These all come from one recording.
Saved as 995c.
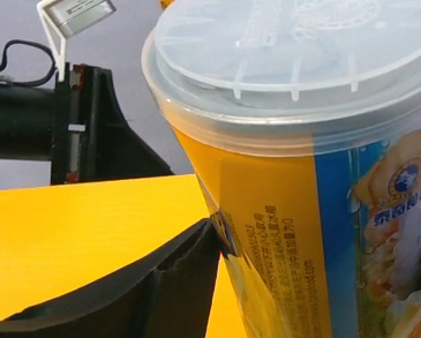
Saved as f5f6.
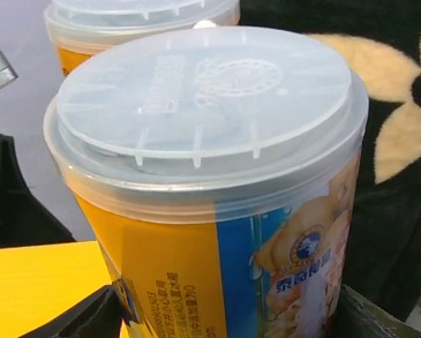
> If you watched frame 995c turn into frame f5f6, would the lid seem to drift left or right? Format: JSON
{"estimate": "left"}
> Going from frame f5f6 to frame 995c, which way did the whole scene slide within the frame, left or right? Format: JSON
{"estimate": "right"}
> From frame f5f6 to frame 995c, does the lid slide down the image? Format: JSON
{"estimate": "no"}
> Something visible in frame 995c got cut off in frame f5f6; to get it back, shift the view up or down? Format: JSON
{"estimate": "down"}
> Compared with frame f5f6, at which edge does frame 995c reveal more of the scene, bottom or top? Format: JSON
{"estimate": "bottom"}
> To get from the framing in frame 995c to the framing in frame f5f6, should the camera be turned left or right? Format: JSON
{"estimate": "right"}
